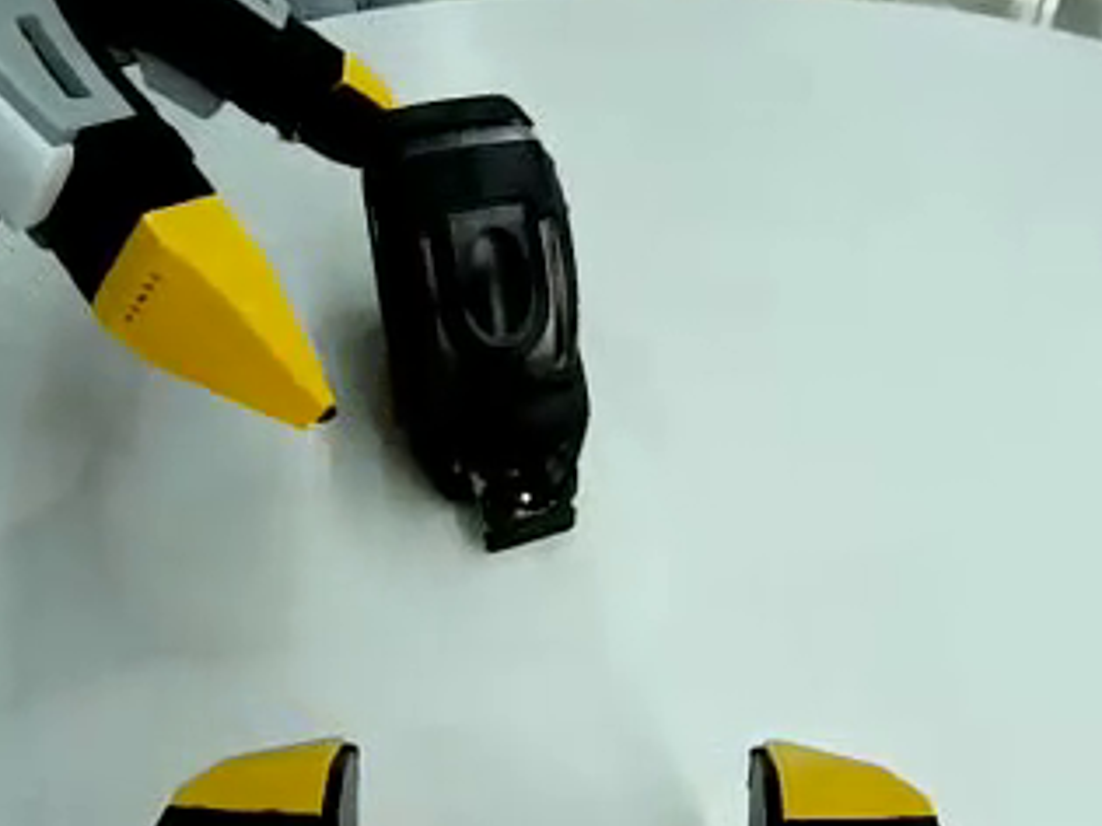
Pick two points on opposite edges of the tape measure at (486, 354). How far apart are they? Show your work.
True span ≈ 11.5 cm
Endpoints: (452, 99), (513, 546)
Apparent span = sqrt((513 - 452)^2 + (546 - 99)^2) = 451 px
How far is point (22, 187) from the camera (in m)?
0.095
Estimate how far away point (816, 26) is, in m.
0.519
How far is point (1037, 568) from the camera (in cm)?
18.1
